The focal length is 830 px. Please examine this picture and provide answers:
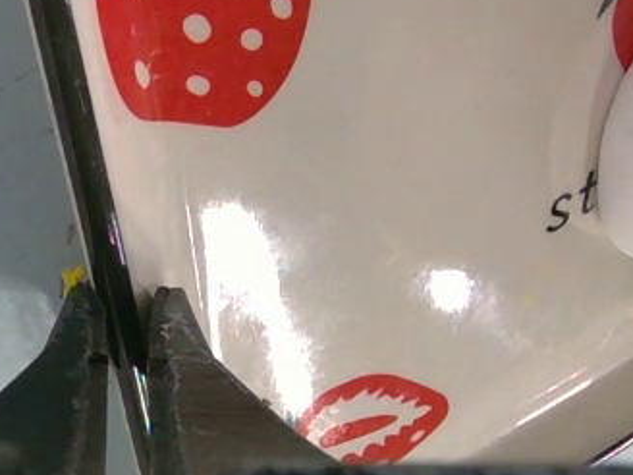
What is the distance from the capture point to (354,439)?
215 mm

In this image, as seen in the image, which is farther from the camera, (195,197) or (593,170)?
(593,170)

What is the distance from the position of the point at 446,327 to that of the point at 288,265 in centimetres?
5.7

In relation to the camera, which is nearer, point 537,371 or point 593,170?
point 593,170

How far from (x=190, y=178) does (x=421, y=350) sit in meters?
0.089

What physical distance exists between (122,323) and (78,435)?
3.9 centimetres

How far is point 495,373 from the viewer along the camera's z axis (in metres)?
0.237

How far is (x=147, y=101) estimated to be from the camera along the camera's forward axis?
0.132 meters

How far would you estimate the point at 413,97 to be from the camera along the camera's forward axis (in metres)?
0.167

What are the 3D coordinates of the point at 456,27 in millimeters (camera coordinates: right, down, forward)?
(26, -40, 165)

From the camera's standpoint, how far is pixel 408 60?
16.1 centimetres

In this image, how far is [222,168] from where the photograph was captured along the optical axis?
149mm

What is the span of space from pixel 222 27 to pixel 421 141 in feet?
0.185

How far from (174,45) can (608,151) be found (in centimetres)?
11.9

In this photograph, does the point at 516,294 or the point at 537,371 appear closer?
the point at 516,294

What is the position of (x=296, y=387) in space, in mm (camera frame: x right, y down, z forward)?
(-5, 34, 192)

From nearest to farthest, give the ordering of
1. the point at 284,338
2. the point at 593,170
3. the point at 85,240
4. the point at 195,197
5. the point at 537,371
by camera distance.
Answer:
the point at 85,240
the point at 195,197
the point at 284,338
the point at 593,170
the point at 537,371

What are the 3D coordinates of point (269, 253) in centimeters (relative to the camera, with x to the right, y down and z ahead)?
(-1.0, 0.3, 16.6)

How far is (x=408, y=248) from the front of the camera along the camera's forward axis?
0.189 m

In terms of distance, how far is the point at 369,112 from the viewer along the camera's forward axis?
0.163 m

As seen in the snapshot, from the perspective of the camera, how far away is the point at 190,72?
0.134 metres

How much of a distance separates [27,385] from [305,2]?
0.265 feet

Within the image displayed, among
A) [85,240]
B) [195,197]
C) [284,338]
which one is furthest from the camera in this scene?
[284,338]
